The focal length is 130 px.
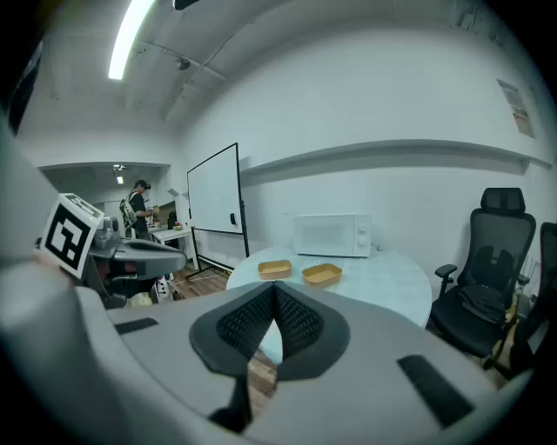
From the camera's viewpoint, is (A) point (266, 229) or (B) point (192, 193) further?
(B) point (192, 193)

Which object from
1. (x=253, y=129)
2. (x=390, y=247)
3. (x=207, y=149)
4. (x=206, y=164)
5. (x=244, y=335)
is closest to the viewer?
(x=244, y=335)

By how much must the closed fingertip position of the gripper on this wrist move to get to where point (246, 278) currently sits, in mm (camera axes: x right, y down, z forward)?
(-147, 235, 491)

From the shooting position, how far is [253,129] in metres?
1.192

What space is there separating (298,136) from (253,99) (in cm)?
80.4

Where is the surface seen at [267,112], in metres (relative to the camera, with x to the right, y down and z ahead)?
(-0.105, -1.056, 1.080)

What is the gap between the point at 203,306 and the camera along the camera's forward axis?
0.204ft

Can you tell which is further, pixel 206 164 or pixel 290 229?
pixel 206 164

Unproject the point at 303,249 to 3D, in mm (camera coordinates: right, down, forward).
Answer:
(158, 186, 809)

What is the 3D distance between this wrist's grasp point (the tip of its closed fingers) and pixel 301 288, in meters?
0.028

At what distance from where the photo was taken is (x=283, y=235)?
1.344m

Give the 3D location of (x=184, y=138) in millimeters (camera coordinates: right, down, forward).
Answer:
(-1972, -1700, 2140)

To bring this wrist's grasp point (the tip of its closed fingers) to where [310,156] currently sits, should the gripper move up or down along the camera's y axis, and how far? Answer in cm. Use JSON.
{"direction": "up", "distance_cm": 59.2}

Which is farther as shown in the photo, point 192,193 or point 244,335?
point 192,193

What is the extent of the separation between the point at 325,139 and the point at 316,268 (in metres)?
0.895

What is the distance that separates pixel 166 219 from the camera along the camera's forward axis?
10.561 ft

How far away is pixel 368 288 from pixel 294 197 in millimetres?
954

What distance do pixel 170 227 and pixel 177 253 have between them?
3578 mm

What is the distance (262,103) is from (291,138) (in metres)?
0.595

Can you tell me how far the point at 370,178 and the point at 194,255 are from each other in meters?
2.933

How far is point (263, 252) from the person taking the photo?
948 millimetres

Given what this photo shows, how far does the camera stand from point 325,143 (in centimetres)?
86.4

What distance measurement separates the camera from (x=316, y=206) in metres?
1.125

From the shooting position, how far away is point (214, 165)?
4.443 feet

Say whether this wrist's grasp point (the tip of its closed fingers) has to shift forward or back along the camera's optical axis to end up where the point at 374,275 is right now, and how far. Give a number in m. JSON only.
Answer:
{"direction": "forward", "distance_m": 0.378}

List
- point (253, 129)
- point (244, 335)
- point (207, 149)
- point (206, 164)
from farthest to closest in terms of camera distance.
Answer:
point (207, 149) → point (206, 164) → point (253, 129) → point (244, 335)

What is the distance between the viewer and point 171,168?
2223 mm
